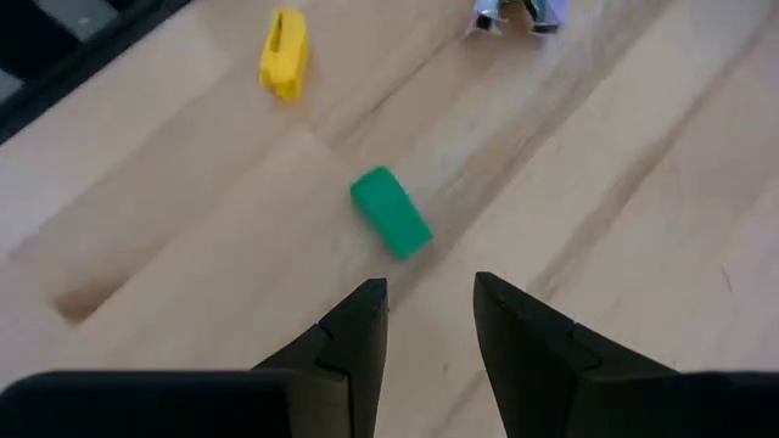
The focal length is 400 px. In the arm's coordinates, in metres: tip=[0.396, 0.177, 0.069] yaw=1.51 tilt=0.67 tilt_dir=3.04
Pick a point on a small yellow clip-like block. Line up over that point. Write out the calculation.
Small yellow clip-like block: pixel (285, 55)
Spot straight below the gripper: (410, 311)
Error right in the picture ~ -0.058 m
Error up in the picture ~ 0.112 m
Picture right, in the arm's axes = (cos(yaw), sin(yaw)) = (cos(1.51), sin(1.51)) = (0.061, 0.998)
Picture up, in the arm's axes = (-sin(yaw), cos(yaw)) = (-0.998, 0.061)
Move = error right * picture right + error up * picture up = -0.058 * (0.061, 0.998) + 0.112 * (-0.998, 0.061) = (-0.115, -0.051) m
Goal = tip + move = (0.396, 0.177) + (-0.115, -0.051) = (0.281, 0.126) m
Length of the move = sqrt((-0.115)**2 + (-0.051)**2) = 0.126 m
Lined up before the move (within 0.02 m)? 0.126 >= 0.02, so no
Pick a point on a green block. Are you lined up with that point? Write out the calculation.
Green block: pixel (380, 198)
Spot straight below the gripper: (410, 311)
Error right in the picture ~ -0.014 m
Error up in the picture ~ 0.042 m
Picture right, in the arm's axes = (cos(yaw), sin(yaw)) = (cos(1.51), sin(1.51)) = (0.061, 0.998)
Picture up, in the arm's axes = (-sin(yaw), cos(yaw)) = (-0.998, 0.061)
Move = error right * picture right + error up * picture up = -0.014 * (0.061, 0.998) + 0.042 * (-0.998, 0.061) = (-0.043, -0.011) m
Goal = tip + move = (0.396, 0.177) + (-0.043, -0.011) = (0.353, 0.166) m
Length of the move = sqrt((-0.043)**2 + (-0.011)**2) = 0.044 m
Lined up (within 0.02 m)? 0.044 >= 0.02, so no
